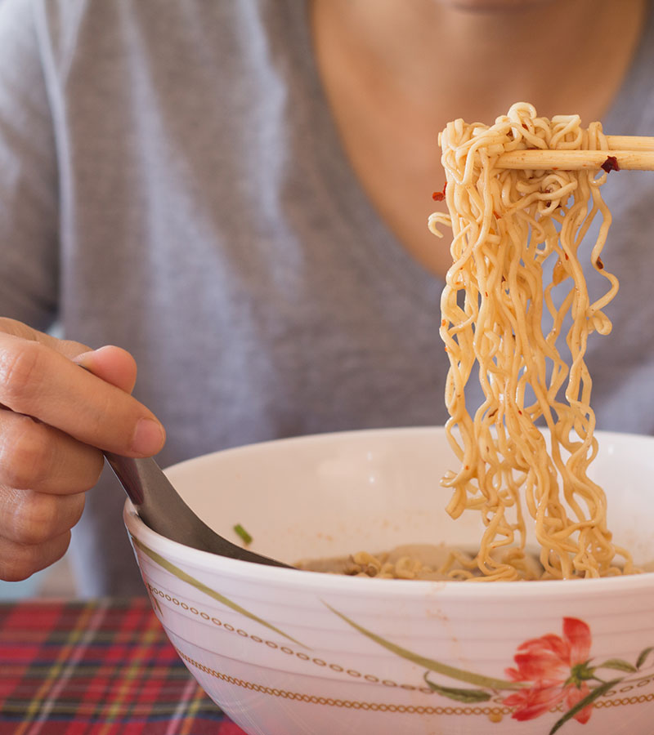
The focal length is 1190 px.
[request] how far away is the metal spoon located at (172, 510) from the camera in this shot
A. 0.202 m
B. 1.203 m
C. 0.664 m
D. 0.366 m
[reply] D.
